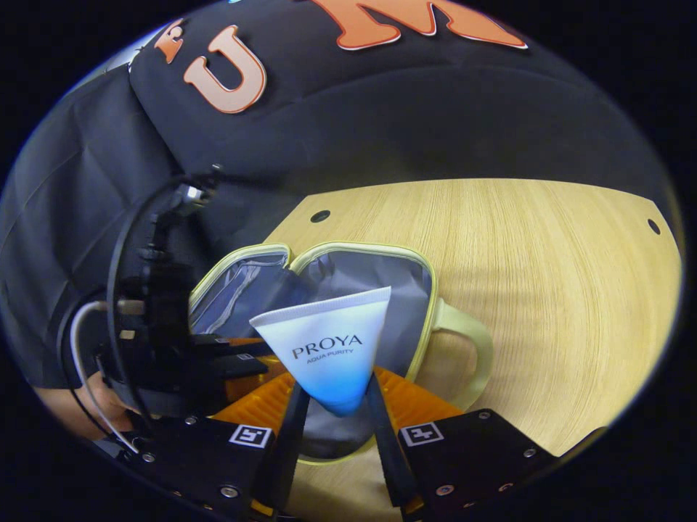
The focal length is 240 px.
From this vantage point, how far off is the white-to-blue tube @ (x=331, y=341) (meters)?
0.099

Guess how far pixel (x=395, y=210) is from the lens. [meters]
0.450

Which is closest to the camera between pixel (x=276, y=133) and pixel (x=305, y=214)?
pixel (x=276, y=133)

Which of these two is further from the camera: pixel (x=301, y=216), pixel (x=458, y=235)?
pixel (x=301, y=216)

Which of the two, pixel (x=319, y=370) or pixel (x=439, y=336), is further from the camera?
pixel (x=439, y=336)

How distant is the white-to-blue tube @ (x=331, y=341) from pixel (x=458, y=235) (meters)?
0.314

